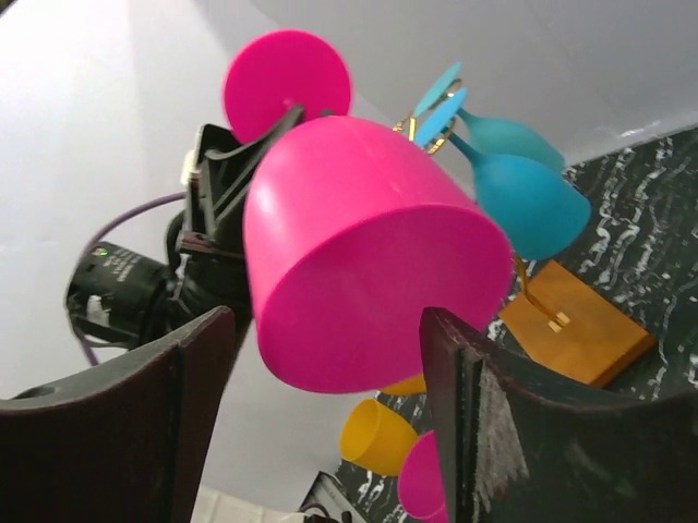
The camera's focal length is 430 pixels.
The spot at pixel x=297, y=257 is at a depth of 5 in.
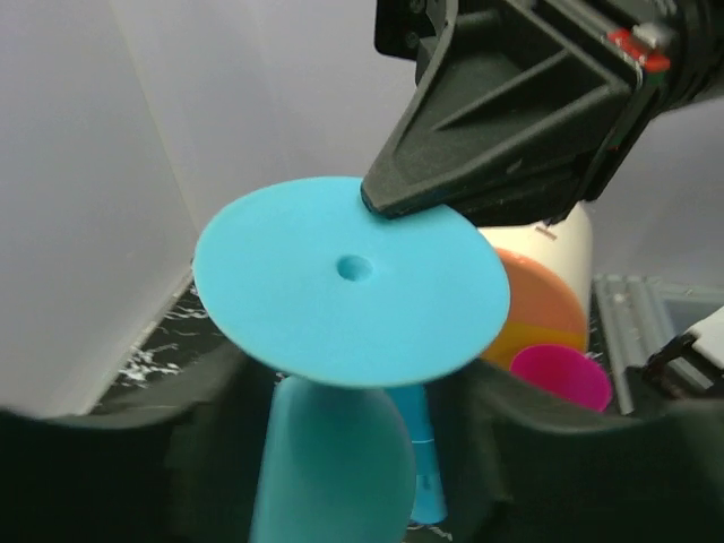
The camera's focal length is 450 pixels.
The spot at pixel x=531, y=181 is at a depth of 6 in.
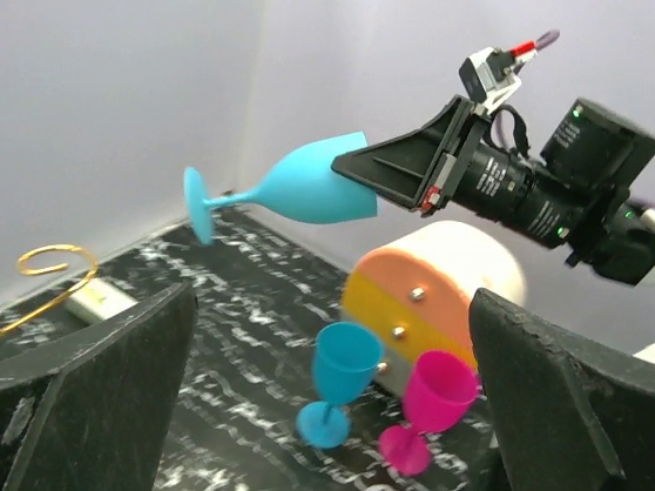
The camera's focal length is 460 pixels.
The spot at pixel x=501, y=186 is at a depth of 15 in.
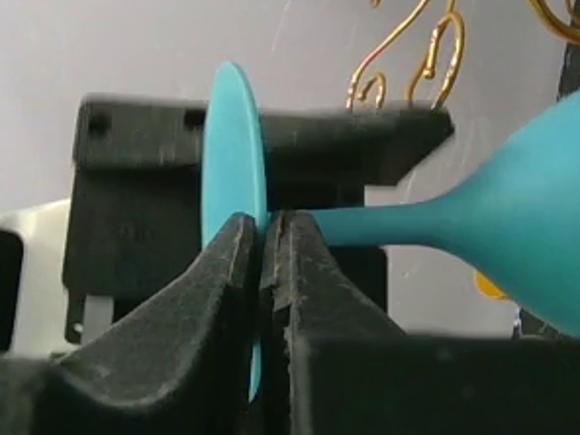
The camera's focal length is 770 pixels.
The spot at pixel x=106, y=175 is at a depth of 9 in.
